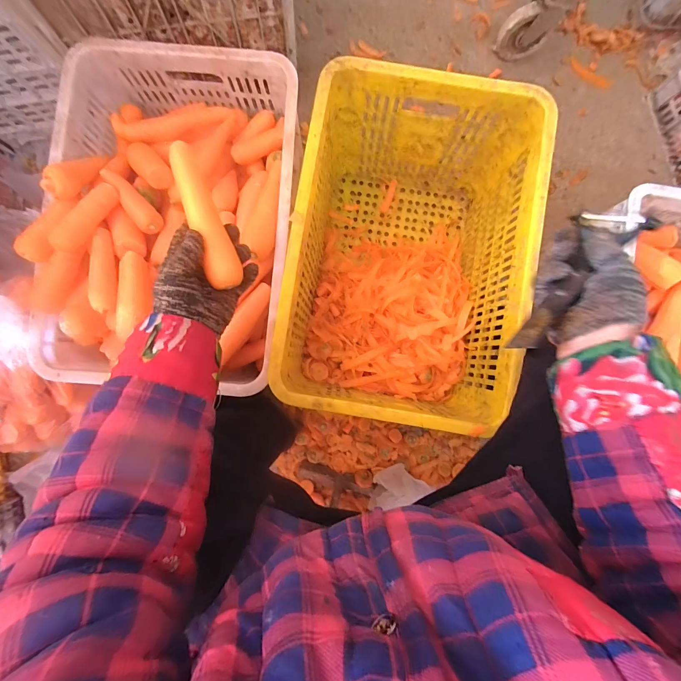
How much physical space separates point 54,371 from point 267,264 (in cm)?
34.4

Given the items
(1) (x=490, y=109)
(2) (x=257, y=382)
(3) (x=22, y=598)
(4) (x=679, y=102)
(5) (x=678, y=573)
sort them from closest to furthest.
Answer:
(3) (x=22, y=598) < (5) (x=678, y=573) < (2) (x=257, y=382) < (1) (x=490, y=109) < (4) (x=679, y=102)

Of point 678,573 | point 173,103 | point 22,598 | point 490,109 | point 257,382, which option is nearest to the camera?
point 22,598

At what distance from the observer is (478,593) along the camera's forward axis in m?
0.183

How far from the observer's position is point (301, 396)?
0.471m

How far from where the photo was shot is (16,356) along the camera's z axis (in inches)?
19.12

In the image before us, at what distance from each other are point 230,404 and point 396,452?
1.309 feet

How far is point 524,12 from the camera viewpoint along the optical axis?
0.705 meters

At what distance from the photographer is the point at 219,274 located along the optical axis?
35.1cm

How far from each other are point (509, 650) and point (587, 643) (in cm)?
3.3

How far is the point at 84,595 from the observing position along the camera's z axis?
18.2cm

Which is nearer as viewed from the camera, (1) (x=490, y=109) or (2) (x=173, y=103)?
(1) (x=490, y=109)

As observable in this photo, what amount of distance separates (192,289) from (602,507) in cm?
40.6

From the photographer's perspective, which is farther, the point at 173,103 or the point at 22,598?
the point at 173,103

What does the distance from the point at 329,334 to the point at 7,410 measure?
55.9 cm

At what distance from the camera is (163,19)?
0.555 m

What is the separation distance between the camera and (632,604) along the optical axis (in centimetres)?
23.4

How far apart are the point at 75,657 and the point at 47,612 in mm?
33

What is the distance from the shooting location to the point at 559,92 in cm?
81.9

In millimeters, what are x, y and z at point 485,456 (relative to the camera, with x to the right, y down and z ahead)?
(177, 142, 401)

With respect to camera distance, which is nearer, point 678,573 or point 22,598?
point 22,598

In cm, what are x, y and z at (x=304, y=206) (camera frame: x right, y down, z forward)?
(-5.4, -20.0, 48.7)

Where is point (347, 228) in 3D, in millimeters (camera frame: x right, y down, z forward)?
(17, -267, 779)
